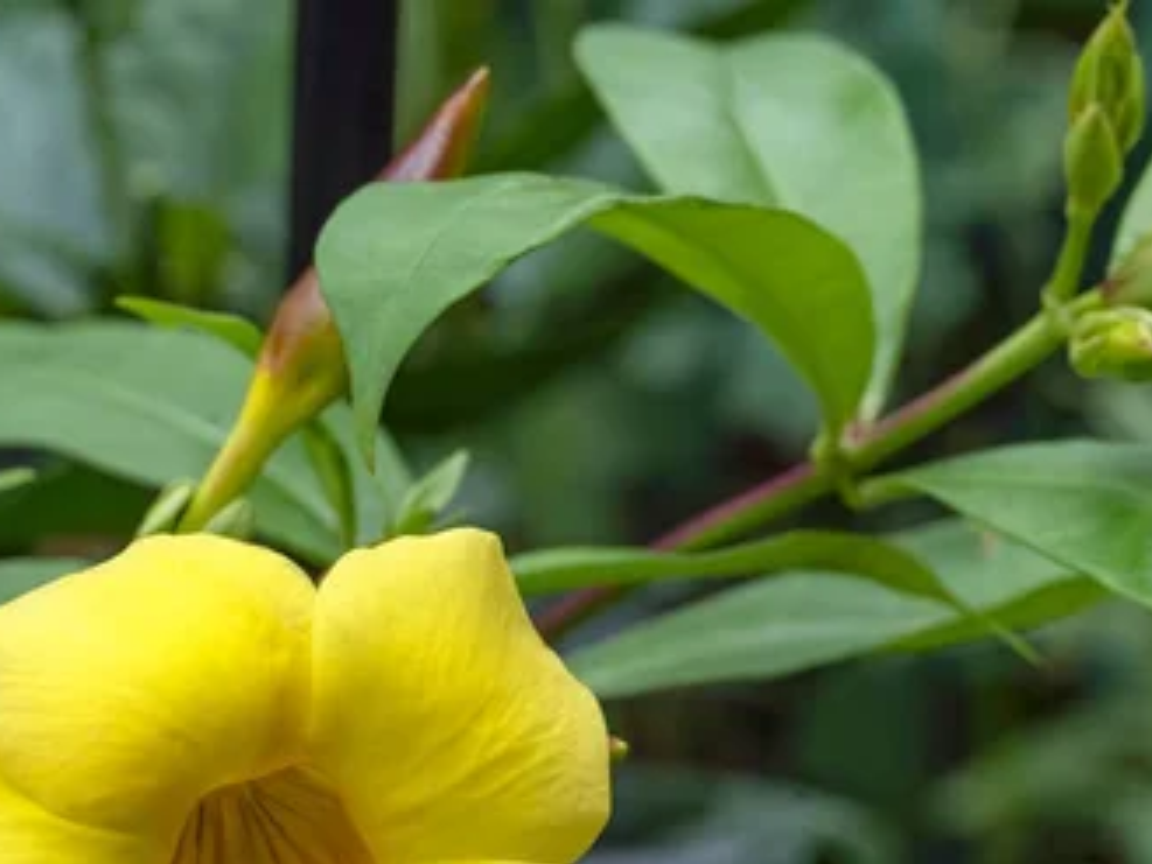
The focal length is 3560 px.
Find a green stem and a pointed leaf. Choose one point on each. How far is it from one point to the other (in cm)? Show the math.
Green stem: at (856, 456), depth ≈ 34.8 cm
Pointed leaf: at (533, 211), depth ≈ 30.5 cm
Difference across the image ≈ 3.8 cm
Depth difference = 34.8 - 30.5 = 4.3 cm
Straight-line distance = √(difference across the image² + depth difference²) = √(3.8² + 4.3²) = 5.7 cm
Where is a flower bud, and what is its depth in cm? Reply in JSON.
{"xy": [313, 327], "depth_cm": 32.2}
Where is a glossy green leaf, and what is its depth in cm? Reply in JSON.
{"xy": [82, 407], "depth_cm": 38.3}
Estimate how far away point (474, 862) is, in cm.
29.5
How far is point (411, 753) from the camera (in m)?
0.29
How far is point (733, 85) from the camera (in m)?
0.39
